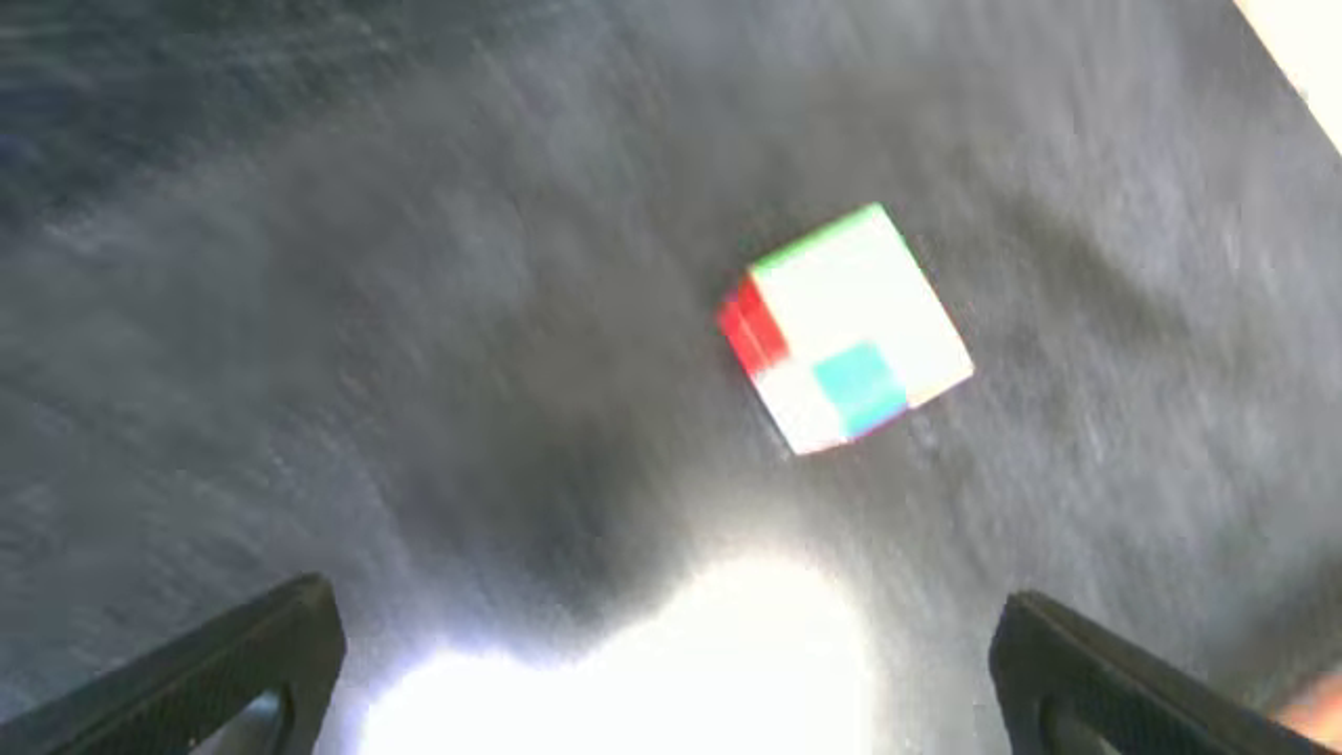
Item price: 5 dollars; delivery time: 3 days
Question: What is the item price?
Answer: 5 dollars

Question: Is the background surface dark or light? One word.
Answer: Dark

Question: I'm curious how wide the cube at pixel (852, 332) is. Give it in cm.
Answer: Measured across, the cube at pixel (852, 332) comes to 6.8 cm.

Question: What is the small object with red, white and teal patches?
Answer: A multicoloured cube

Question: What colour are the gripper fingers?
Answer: The gripper fingers are black.

